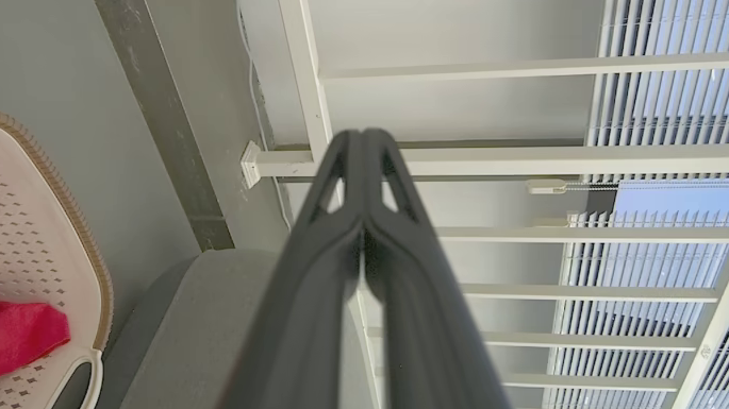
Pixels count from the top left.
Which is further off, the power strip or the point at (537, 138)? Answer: I can't find the power strip in this picture.
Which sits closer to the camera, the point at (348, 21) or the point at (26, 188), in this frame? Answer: The point at (26, 188), I think.
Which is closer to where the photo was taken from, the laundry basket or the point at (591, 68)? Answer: Going with the laundry basket.
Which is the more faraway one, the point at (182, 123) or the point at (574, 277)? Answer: I'd go with the point at (574, 277).
